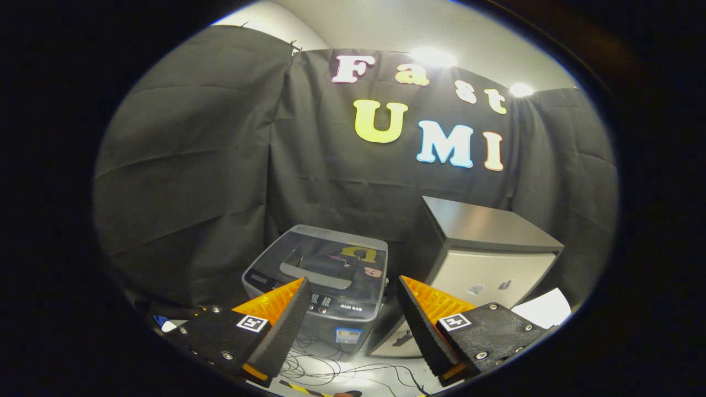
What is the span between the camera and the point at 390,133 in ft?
3.23

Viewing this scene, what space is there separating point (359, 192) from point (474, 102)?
1109 millimetres

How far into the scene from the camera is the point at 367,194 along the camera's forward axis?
1055mm

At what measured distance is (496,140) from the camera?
89.6 cm

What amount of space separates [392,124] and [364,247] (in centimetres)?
82.4

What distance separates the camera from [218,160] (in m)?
0.64

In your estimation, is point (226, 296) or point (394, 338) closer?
point (394, 338)

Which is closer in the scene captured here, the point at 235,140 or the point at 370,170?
the point at 235,140

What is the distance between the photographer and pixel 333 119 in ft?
3.00

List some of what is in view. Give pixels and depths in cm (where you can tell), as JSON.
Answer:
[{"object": "grey top-loading washing machine", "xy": [322, 275], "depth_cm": 47.3}, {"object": "small grey-and-white fridge-like cabinet", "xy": [485, 253], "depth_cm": 25.6}, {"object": "white sheet", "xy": [543, 309]}]

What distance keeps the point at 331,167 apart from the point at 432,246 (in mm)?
825

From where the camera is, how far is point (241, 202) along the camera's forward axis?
0.83m

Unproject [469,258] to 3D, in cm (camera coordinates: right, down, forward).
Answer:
(19.8, 10.6, 26.2)

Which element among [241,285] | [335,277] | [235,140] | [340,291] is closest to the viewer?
[340,291]

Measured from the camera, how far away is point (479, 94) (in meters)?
0.84

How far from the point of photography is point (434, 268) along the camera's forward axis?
0.952ft

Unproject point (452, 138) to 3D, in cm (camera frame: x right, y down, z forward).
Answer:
(59.1, -48.0, 94.3)

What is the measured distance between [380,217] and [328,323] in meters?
0.80
